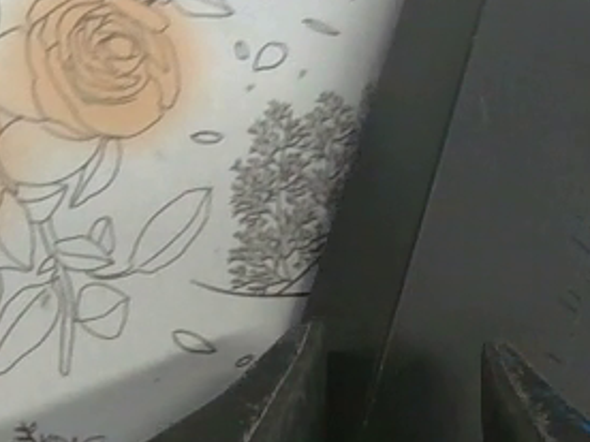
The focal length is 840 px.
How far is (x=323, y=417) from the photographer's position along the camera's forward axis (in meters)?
0.143

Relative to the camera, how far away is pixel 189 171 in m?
0.155

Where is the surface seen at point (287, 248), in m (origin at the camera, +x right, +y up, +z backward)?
(-0.001, -0.006, -0.166)

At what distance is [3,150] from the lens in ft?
0.448

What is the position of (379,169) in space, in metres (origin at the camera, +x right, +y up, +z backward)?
(0.016, 0.010, -0.159)

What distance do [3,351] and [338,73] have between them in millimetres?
85

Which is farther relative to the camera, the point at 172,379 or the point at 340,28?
the point at 340,28

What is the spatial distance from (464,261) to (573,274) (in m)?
0.037

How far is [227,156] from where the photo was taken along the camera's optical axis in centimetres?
16.0

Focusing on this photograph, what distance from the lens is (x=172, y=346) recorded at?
15.0cm

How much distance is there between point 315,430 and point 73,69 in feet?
0.233

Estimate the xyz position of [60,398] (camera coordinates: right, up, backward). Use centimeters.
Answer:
(-3.7, -2.8, -13.9)

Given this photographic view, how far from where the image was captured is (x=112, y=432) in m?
0.143

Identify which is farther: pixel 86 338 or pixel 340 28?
pixel 340 28

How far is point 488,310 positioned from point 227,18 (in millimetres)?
74

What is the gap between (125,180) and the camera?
148 mm

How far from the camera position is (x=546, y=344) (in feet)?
0.552

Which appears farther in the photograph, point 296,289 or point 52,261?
point 296,289

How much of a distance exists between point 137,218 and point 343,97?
0.053m

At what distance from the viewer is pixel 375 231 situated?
152 millimetres

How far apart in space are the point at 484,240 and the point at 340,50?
52 mm
